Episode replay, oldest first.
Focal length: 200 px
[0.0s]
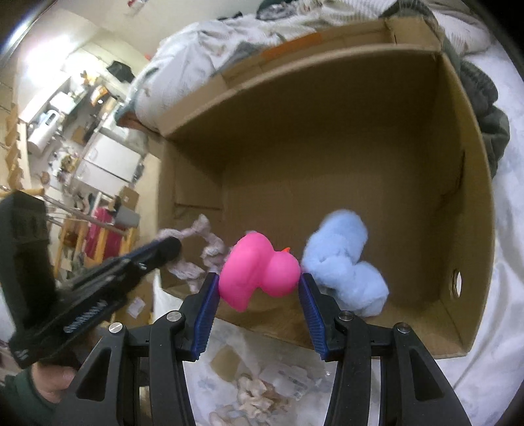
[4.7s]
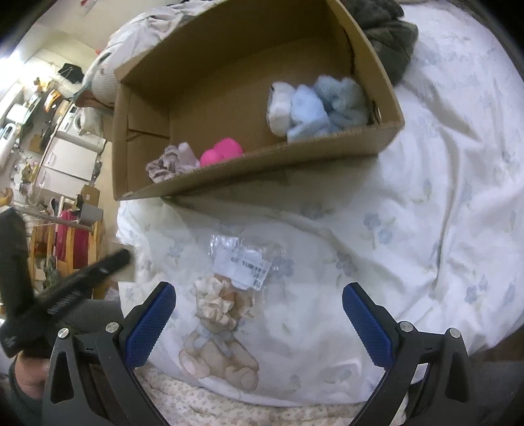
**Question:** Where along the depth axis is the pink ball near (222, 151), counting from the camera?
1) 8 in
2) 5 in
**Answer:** 1

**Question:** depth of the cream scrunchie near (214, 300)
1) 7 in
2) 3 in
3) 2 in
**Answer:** 1

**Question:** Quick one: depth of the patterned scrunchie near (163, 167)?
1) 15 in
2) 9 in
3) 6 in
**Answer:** 2

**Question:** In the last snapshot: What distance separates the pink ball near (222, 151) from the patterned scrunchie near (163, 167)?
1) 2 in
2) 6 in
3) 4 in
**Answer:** 3

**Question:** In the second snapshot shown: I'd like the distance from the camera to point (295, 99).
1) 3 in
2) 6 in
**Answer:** 2

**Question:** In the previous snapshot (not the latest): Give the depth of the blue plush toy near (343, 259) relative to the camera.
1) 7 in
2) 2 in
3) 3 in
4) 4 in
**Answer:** 4

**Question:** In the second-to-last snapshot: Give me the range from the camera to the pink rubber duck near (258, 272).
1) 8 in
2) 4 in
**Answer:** 2

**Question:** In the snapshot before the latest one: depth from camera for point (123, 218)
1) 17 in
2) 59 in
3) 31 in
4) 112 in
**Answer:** 2

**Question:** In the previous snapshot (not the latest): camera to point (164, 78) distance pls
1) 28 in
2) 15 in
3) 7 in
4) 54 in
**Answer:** 2

